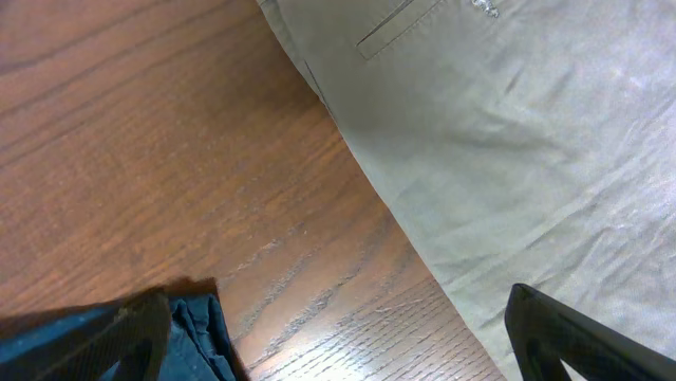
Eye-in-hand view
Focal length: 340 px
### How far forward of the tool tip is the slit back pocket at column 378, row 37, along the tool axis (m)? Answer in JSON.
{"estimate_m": 0.137}

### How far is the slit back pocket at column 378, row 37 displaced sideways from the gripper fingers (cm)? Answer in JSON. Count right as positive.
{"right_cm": 2.4}

